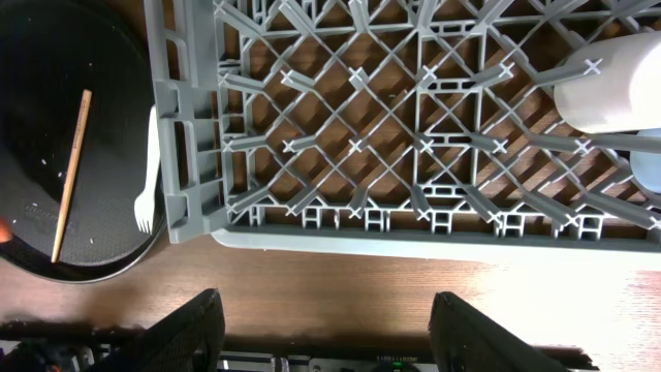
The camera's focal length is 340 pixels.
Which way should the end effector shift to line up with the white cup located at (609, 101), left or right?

right

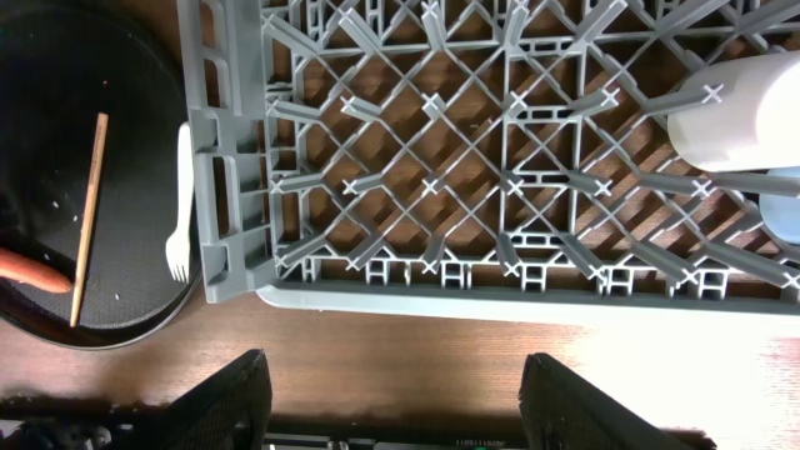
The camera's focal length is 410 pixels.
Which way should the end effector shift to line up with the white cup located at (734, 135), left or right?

right

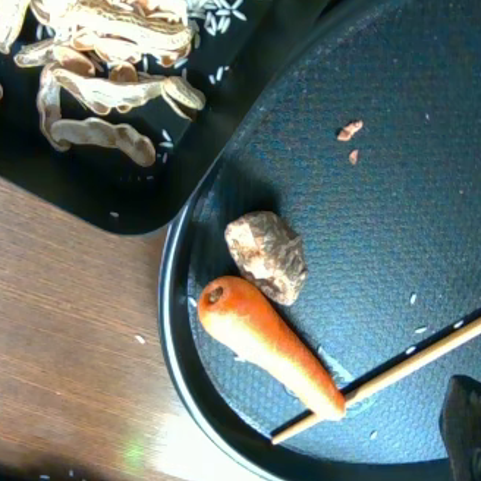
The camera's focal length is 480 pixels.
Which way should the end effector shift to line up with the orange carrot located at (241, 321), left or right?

right

